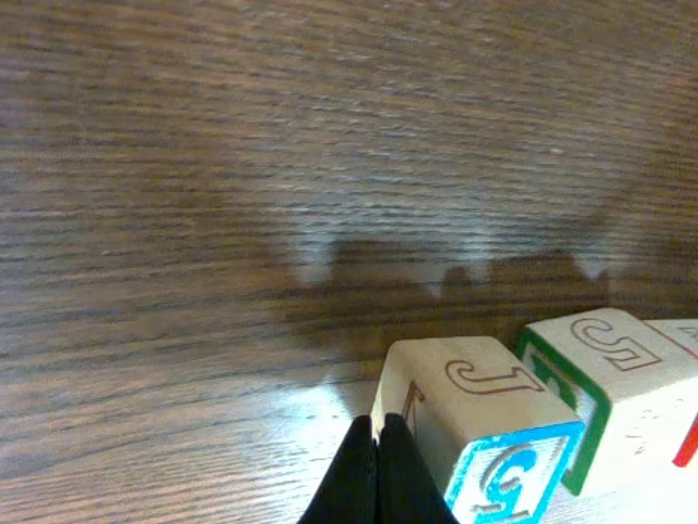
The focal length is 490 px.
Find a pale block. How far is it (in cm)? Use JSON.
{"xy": [494, 430], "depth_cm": 8.1}
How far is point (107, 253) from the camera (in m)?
0.075
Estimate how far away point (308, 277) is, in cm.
9.0
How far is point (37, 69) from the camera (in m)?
0.062
